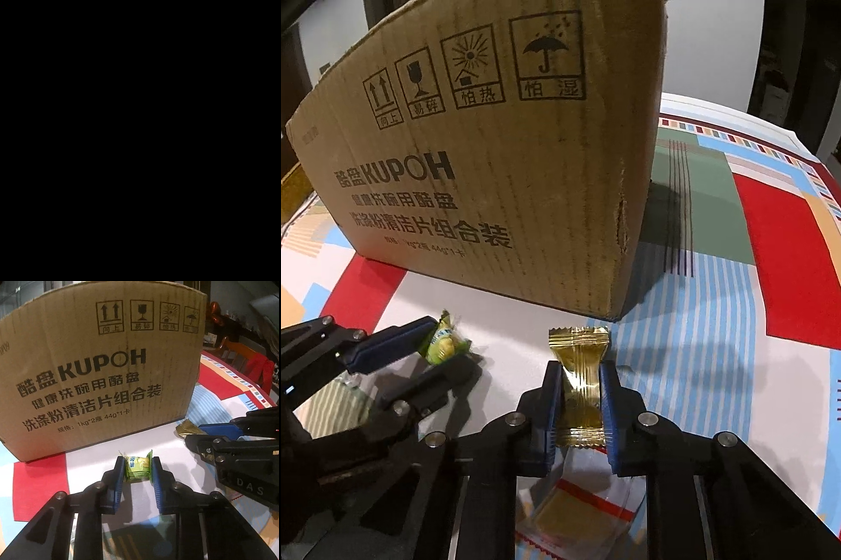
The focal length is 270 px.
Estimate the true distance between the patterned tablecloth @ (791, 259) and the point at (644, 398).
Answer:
163 millimeters
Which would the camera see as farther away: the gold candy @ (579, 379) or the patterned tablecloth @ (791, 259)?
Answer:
the patterned tablecloth
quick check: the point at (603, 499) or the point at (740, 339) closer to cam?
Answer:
the point at (603, 499)
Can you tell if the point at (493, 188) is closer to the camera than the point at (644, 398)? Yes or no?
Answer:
yes
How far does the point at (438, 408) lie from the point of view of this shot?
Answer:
101 millimeters
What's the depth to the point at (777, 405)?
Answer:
97 millimeters
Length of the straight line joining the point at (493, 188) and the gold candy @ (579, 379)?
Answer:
88 millimeters
